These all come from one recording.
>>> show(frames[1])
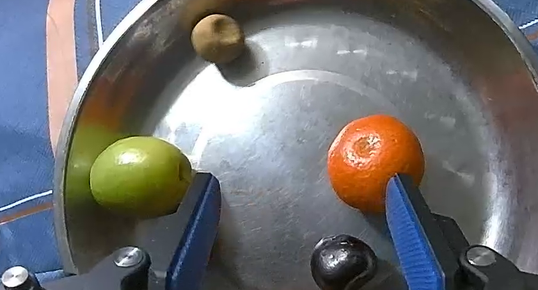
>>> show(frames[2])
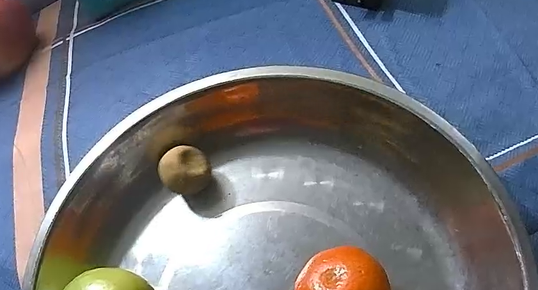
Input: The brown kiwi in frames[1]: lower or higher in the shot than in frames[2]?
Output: higher
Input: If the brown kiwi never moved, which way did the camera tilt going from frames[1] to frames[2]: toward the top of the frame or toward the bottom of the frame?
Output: toward the top of the frame
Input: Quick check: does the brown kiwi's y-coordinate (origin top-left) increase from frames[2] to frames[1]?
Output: no
